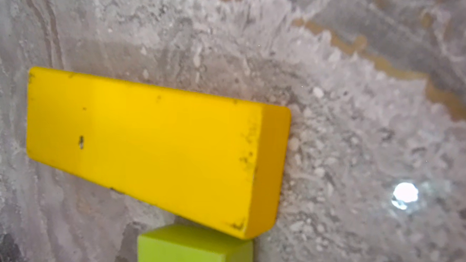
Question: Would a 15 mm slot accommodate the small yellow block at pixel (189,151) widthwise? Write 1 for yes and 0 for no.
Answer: 0

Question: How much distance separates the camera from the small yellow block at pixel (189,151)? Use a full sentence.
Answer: In camera coordinates, the small yellow block at pixel (189,151) has a depth of 88 mm.

